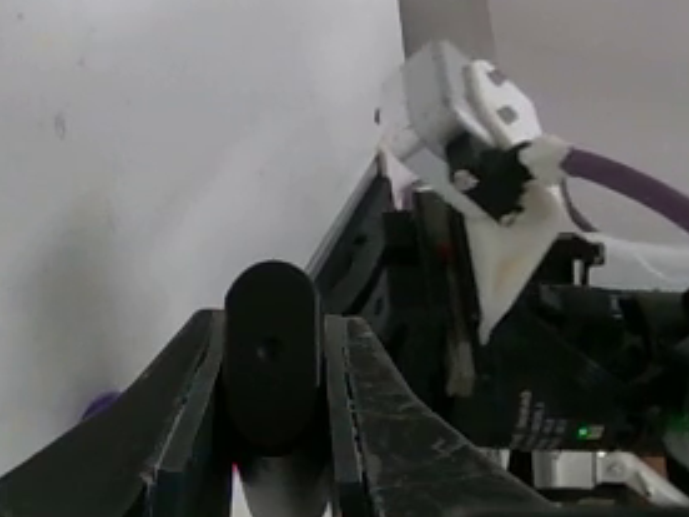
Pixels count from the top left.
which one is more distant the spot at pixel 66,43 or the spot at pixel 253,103 The farther one is the spot at pixel 253,103.
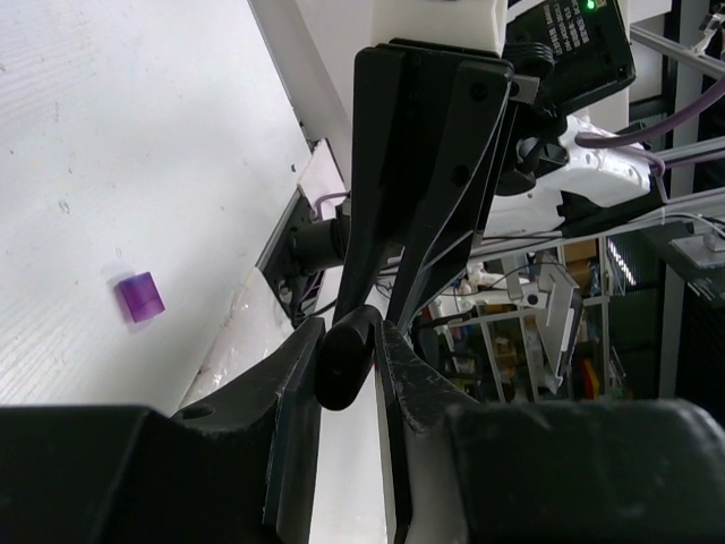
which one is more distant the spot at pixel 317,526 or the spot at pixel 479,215 The farther one is the spot at pixel 317,526.
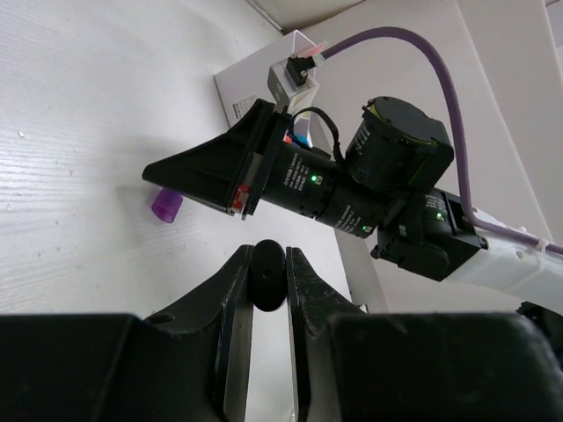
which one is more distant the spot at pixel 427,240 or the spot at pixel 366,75 The farther one is the spot at pixel 366,75.
